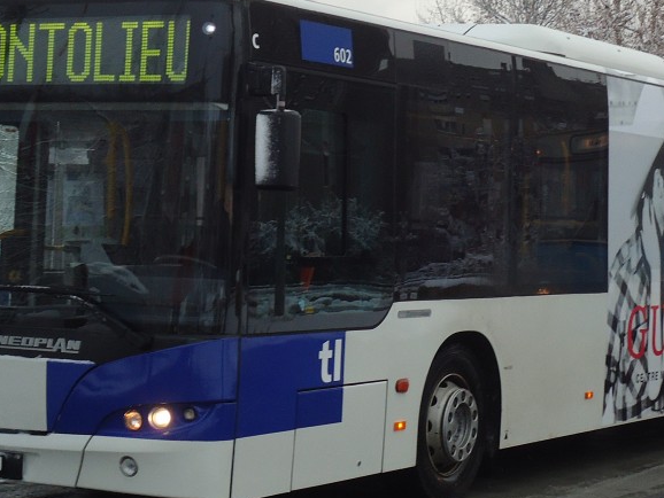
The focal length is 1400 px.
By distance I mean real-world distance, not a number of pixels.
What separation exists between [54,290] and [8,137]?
0.88 metres

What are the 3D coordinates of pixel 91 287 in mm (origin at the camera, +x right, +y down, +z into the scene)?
(-1193, 189, 7095)

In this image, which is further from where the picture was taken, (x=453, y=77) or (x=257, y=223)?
(x=453, y=77)

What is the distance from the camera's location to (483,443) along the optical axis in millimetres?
9036

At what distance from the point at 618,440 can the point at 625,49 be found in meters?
3.50

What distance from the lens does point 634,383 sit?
1059 centimetres

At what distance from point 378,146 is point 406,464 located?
1872 mm

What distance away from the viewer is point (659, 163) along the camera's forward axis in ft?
36.0

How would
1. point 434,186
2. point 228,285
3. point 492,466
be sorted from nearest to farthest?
point 228,285 → point 434,186 → point 492,466

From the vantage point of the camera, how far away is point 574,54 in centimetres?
1021

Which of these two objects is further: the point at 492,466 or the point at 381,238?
the point at 492,466

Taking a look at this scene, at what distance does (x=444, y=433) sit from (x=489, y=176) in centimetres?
167

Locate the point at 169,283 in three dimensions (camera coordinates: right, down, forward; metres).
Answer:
(-0.80, 0.17, 6.98)

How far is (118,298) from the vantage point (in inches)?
277

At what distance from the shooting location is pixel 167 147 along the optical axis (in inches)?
277

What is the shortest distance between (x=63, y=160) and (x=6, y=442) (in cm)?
145

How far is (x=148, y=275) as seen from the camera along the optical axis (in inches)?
276

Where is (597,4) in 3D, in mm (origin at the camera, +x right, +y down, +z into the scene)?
(5463, -5042, 28384)

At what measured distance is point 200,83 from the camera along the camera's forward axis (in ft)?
23.1

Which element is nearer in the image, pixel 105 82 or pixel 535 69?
pixel 105 82

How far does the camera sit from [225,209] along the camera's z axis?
274 inches

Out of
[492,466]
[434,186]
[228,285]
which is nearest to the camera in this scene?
[228,285]

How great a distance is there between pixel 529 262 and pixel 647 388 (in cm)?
206
